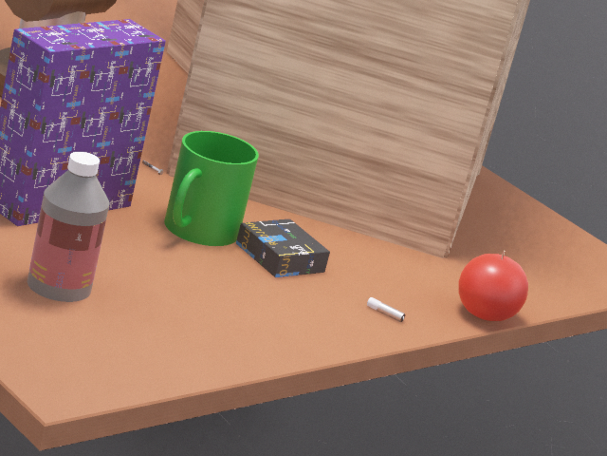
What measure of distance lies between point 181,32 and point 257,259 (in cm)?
59.4

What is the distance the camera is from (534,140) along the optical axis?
453.7 centimetres

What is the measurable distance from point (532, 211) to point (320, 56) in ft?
1.369

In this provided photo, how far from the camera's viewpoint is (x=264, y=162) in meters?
2.306

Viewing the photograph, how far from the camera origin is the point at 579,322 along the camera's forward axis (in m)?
2.256

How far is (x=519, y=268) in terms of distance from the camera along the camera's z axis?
2160 mm

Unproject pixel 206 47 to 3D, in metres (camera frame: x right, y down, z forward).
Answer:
(-0.113, -0.210, 2.268)

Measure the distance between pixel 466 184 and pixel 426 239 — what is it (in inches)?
3.33

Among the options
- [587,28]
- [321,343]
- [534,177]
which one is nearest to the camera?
[321,343]

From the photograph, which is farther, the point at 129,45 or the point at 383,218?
the point at 383,218

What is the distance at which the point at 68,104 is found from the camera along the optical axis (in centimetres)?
208.9

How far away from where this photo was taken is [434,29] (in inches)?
86.75

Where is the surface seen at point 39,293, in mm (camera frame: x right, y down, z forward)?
(-270, 66, 1989)

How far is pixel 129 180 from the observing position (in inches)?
87.03

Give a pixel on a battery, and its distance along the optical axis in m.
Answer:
[386, 310], 2.126 m

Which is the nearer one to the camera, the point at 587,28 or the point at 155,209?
the point at 155,209

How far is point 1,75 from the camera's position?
2424mm

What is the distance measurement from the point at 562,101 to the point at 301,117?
2.650m
